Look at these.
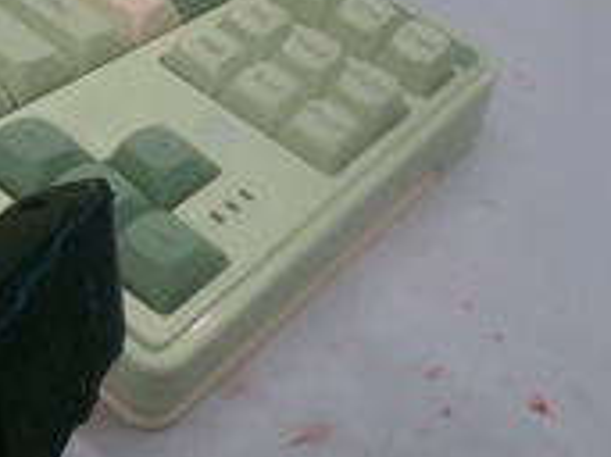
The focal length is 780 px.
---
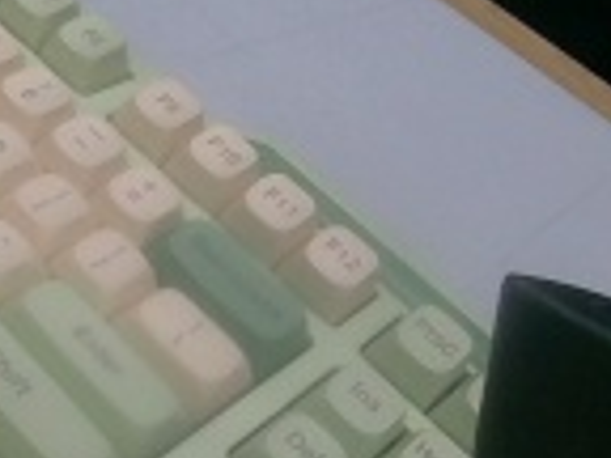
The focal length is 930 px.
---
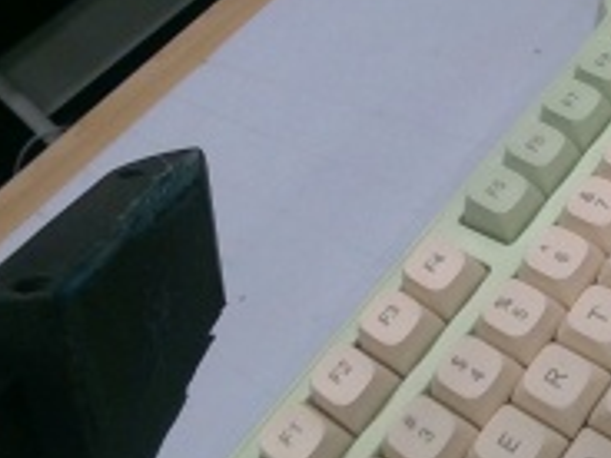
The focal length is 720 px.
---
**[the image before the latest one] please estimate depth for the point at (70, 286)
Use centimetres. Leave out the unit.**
17.8

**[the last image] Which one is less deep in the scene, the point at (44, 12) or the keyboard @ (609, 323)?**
keyboard @ (609, 323)

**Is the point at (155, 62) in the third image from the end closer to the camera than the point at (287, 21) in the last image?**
Yes

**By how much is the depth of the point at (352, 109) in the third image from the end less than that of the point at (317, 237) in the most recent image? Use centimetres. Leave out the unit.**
8.3

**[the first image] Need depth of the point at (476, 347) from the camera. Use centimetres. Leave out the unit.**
19.8

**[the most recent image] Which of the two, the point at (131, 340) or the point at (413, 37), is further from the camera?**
point at (413, 37)

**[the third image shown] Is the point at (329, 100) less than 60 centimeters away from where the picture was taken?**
Yes

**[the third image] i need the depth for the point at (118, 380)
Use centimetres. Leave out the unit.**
8.3

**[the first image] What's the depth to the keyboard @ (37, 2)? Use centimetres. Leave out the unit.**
20.1

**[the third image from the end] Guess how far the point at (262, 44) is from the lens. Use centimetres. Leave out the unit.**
21.1

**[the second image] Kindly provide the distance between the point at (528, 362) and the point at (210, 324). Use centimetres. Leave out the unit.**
9.6

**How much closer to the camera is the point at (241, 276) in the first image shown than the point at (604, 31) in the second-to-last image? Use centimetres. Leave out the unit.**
158.4

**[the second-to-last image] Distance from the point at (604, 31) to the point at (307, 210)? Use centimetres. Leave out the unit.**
163.9

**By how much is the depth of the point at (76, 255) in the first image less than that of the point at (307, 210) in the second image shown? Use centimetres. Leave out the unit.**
13.1

